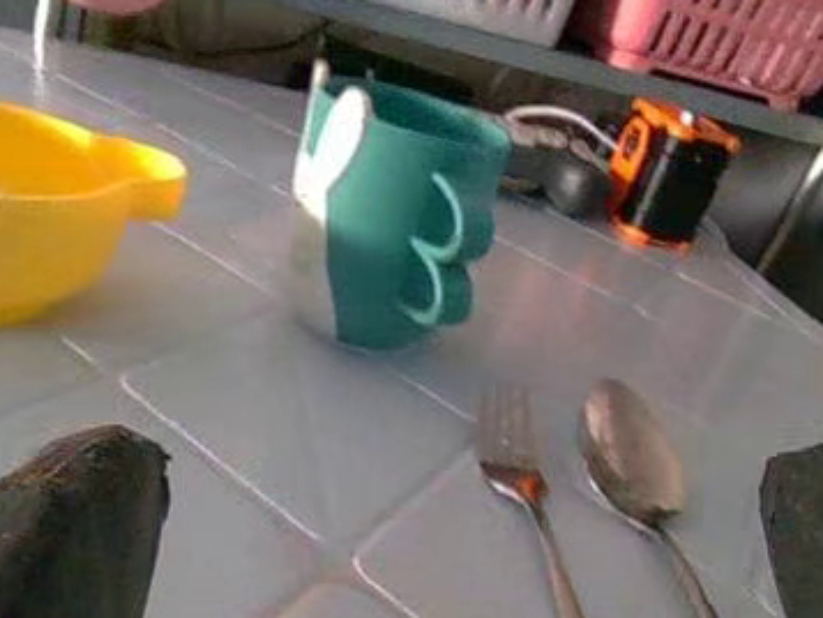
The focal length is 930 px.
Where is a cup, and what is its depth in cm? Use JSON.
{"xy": [399, 167], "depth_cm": 33.2}
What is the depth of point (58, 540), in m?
0.073
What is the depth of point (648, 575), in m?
0.295
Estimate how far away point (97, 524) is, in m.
0.080
